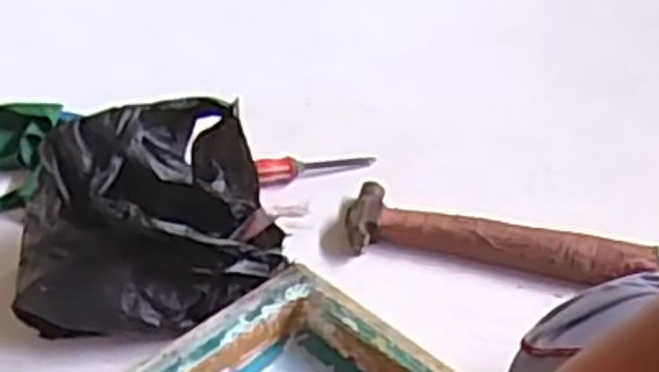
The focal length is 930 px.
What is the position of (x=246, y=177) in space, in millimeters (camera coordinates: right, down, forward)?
(-66, -6, 736)

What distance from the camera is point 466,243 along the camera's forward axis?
0.771m

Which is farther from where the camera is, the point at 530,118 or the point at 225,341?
the point at 530,118

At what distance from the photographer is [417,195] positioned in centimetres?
92.6

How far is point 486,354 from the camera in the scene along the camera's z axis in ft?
2.362

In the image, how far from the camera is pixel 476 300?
0.749 metres

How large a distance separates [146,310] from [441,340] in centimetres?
23.0

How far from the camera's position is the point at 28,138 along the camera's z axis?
83.0 cm

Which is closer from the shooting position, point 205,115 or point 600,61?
point 205,115

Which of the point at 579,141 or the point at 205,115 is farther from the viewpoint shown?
the point at 579,141

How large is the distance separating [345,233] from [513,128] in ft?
0.782

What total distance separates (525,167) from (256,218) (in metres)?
0.328

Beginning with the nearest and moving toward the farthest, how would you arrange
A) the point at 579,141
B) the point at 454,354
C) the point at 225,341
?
the point at 225,341 → the point at 454,354 → the point at 579,141

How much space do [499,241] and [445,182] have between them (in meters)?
0.173

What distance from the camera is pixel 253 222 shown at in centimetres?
73.0

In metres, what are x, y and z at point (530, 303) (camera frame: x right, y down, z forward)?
(0.162, 0.095, 0.744)

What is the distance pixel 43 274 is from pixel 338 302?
21.4 centimetres

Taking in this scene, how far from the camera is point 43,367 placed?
672 millimetres

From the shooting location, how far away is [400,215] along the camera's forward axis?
784 mm

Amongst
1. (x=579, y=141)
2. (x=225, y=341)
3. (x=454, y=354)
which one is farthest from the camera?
(x=579, y=141)

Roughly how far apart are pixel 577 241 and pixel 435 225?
118mm

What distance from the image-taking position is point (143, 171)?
701 mm

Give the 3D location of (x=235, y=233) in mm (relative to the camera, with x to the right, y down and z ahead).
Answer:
(-74, 37, 727)
